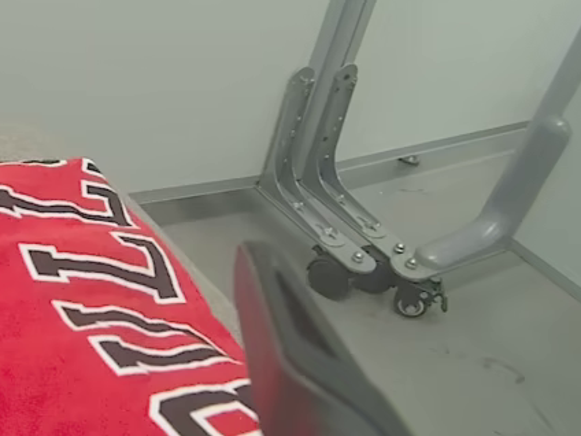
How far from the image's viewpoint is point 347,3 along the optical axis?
0.891 meters

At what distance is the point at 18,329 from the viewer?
0.558ft

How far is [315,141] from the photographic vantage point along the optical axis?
3.235 feet

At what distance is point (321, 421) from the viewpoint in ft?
0.261

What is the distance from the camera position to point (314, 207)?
98.6 cm

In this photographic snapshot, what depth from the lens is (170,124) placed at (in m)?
0.849

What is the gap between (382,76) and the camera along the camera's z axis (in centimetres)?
103.0
